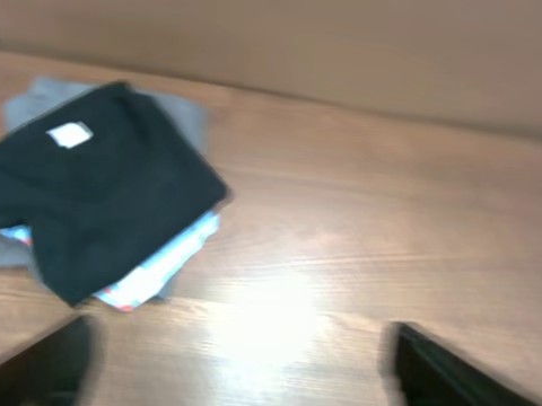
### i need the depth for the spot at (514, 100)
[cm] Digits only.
64.4

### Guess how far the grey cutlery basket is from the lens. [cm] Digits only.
no grey cutlery basket in this image

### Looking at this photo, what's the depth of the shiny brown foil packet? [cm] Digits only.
not in this picture

